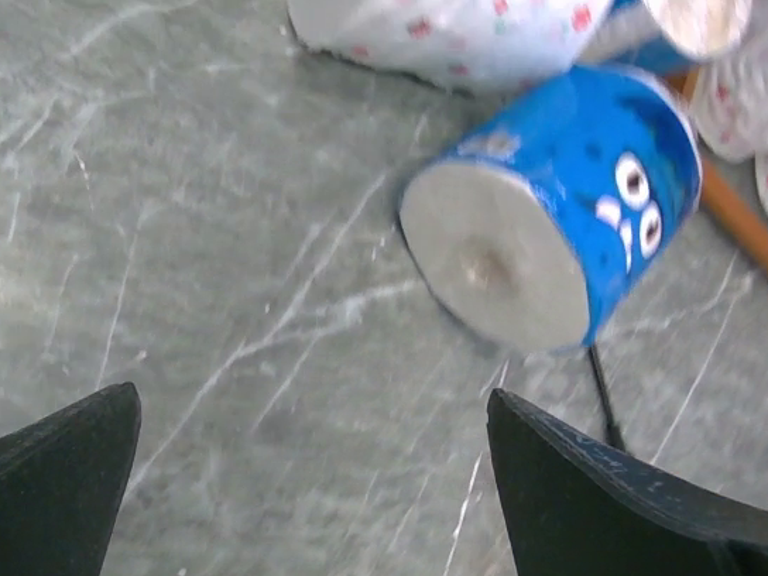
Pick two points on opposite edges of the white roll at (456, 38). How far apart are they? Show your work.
Actual span ≈ 13.2 cm
Endpoints: (300, 38), (589, 38)
Apparent span = 589 - 300 = 289 px
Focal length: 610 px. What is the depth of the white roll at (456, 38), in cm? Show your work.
Distance from the camera = focal length × actual span / apparent span = 610 × 13.2 / 289 = 27.9 cm
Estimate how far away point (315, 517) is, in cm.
30.5
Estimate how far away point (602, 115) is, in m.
0.27
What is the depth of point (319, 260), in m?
0.31
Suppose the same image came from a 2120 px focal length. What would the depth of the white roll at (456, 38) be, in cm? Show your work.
Distance from the camera = focal length × actual span / apparent span = 2120 × 13.2 / 289 = 96.8 cm
